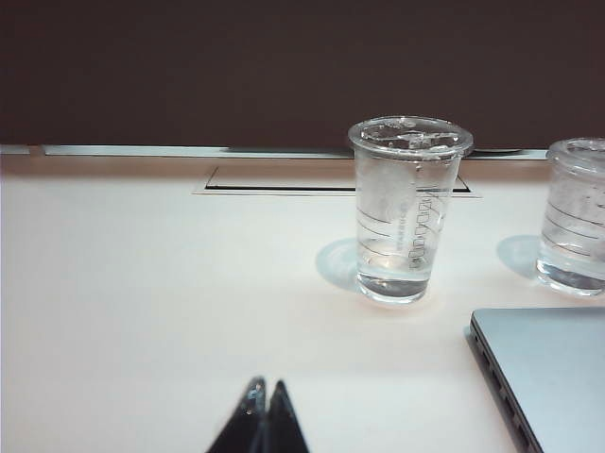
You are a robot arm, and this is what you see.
Taking depth into account, what's the distance between pixel x=405, y=335 and pixel x=270, y=102, in cm? 44.6 cm.
Depth ordering question: pixel x=405, y=335 in front of pixel x=142, y=105 relative to the camera? Yes.
is pixel x=270, y=102 more distant from the lens than pixel x=179, y=397 Yes.
Give me the range from the camera to pixel x=388, y=18. [cm] 59.6 cm.
what is distance of pixel x=238, y=294 to the camera
[cm] 38.9 cm.
Camera-to-pixel x=453, y=131 range, in cm? 33.9 cm.
Pixel x=388, y=18 is how far from pixel x=179, y=397, in cm? 54.4 cm.
Say how far pixel x=142, y=105 is from pixel x=453, y=131. [cm] 51.8 cm.
